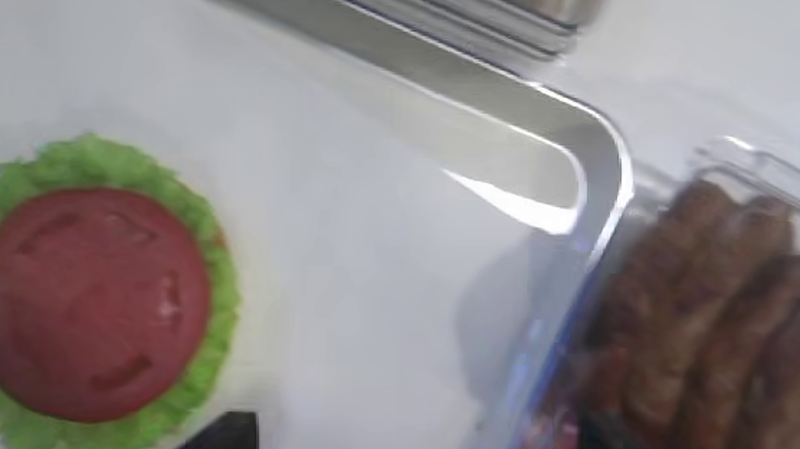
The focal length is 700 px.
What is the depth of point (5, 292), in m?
0.24
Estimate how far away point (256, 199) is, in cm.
27.7
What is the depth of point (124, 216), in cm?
24.5
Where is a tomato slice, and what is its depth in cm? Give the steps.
Pixel: (91, 310)
Endpoints: (91, 189), (91, 422)
Size in the image = 422 - 189 = 233 px
Real size ~ 8.1 cm
Distance = focal length * real size / size in the image = 700 * 8.1 / 233 = 24.3 cm
